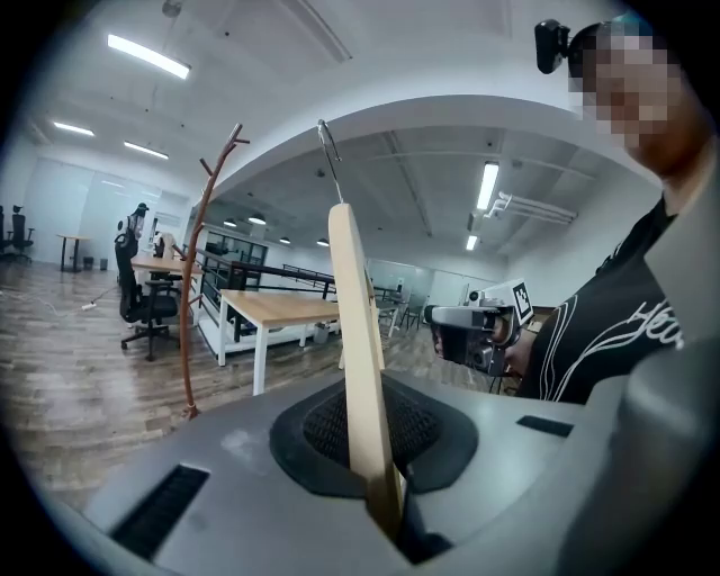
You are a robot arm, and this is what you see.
<question>In this picture, how far from the camera is the point at [462, 143] in metres? Roughly is fine. Use a full sentence.</question>
<answer>The point at [462, 143] has a depth from the camera of 1.8 m.</answer>
<question>I need to know which of the point at [387, 162] and the point at [471, 227] is farther from the camera. Use a full sentence.</question>
<answer>Out of the point at [387, 162] and the point at [471, 227], the one further from the camera is the point at [471, 227].</answer>
<question>Determine the distance from the point at [387, 162] to the point at [417, 253]. Use metres. Roughly is fine. Use a full sentence.</question>
<answer>Taking depth into account, the point at [387, 162] and the point at [417, 253] are 3.6 m apart.</answer>
<question>How far into the scene is the point at [507, 263], counting from the camera in metres? Roughly is fine. Use a full sentence.</question>
<answer>In camera coordinates, the point at [507, 263] has a depth of 4.4 m.</answer>
<question>Determine the distance from the point at [232, 267] to the point at [288, 345]. Use metres. Roughly is fine. Use a full sentence.</question>
<answer>The estimated distance from the point at [288, 345] to the point at [232, 267] is 1.2 m.</answer>
